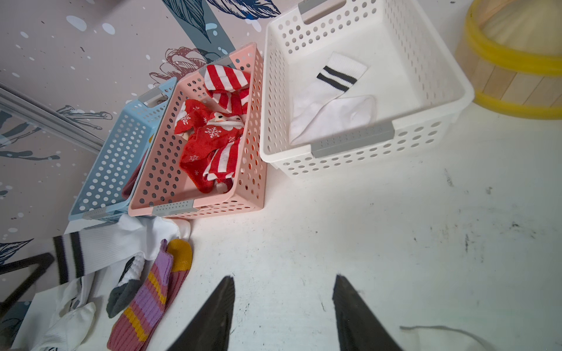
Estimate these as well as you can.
The distance from the camera to the white basket seen at (352, 142) is 19.7 centimetres.
The Euclidean distance from point (60, 262) to the white basket seen at (352, 142) measures 46.0 centimetres.
The depth of point (60, 262) is 30.7 centimetres.
Relative to the camera, point (320, 29) sits at a depth of 37.5 centimetres.
The camera's distance to point (224, 323) comes out to 8.2 centimetres.
Between point (138, 255) and point (429, 221), the nearer to the camera turns out to be point (429, 221).
